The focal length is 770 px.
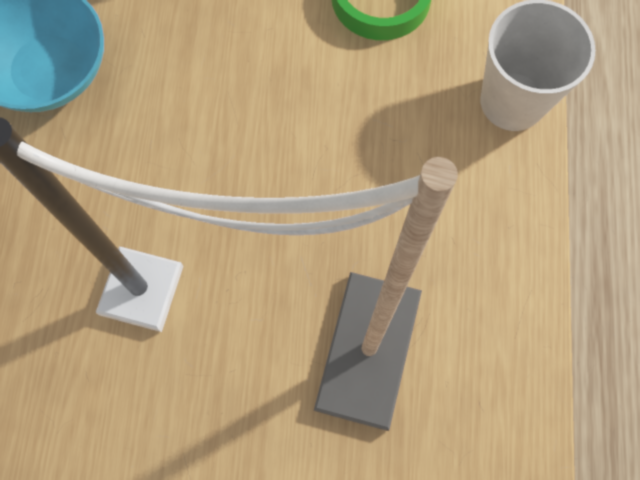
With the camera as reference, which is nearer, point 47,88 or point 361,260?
point 361,260

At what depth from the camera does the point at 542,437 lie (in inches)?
23.67

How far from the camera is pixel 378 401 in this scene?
59.4 centimetres

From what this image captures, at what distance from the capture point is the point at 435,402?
1.998 ft

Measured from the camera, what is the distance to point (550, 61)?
65.7 centimetres

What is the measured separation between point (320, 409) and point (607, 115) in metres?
1.261

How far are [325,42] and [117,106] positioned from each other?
0.196 m

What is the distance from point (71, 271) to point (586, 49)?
453 millimetres

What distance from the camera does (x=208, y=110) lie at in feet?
2.242

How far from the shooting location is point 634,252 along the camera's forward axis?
1.538m

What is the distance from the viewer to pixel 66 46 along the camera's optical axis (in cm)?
69.7

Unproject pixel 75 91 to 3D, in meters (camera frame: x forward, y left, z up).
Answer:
(0.641, 0.203, 0.124)

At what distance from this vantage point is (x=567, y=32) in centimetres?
62.2

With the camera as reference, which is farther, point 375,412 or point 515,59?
point 515,59

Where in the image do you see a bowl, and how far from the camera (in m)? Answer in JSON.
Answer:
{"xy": [47, 52], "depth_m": 0.695}

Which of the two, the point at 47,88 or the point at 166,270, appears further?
the point at 47,88

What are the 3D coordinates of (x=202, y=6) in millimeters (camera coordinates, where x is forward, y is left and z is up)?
(715, 109, 217)
